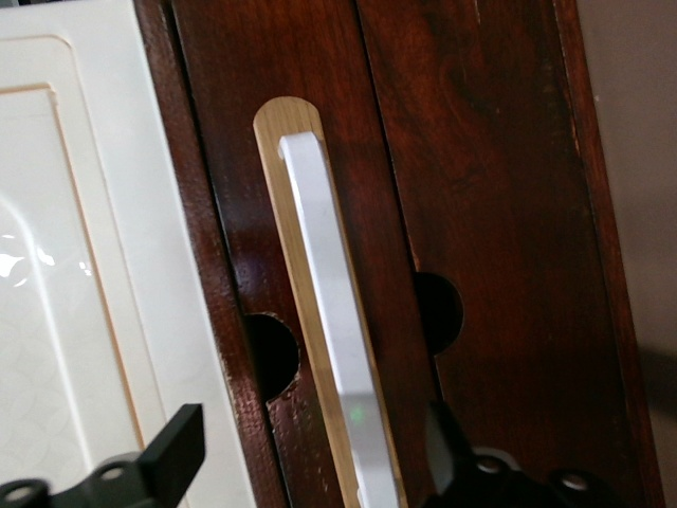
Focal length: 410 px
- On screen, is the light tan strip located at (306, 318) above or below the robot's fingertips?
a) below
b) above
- b) above
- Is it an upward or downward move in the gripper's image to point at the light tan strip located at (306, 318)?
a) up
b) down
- a) up
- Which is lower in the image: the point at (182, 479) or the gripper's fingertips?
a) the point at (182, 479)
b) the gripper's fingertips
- a) the point at (182, 479)
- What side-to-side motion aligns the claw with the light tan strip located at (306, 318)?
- Left by 0.3 centimeters
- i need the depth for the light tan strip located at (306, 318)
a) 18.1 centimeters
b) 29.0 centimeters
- a) 18.1 centimeters
